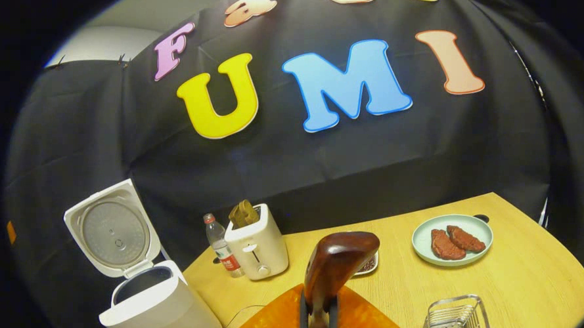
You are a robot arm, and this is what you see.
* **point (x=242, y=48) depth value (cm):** 66.3
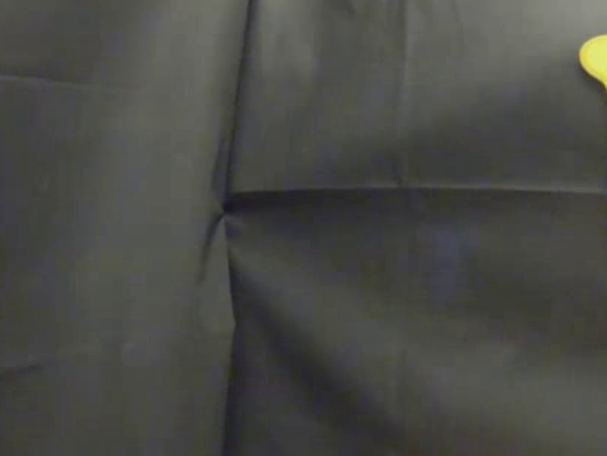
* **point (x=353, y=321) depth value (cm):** 62.1
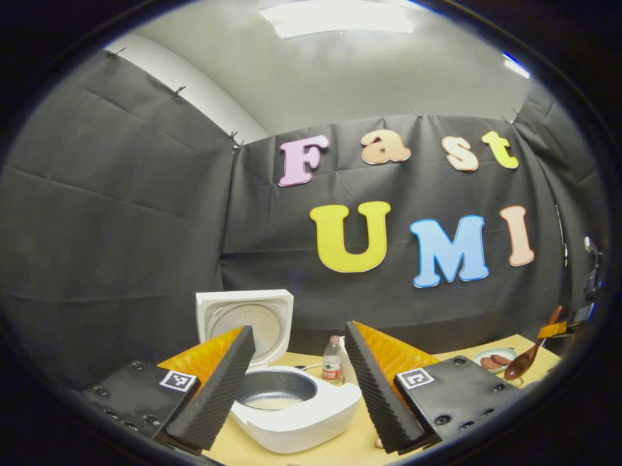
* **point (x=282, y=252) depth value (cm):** 97.0
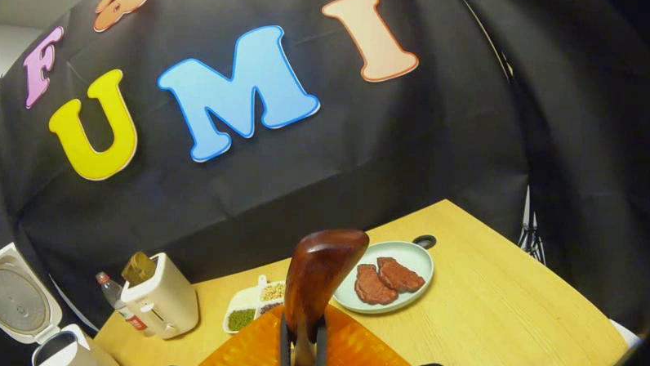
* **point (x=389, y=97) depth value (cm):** 60.2
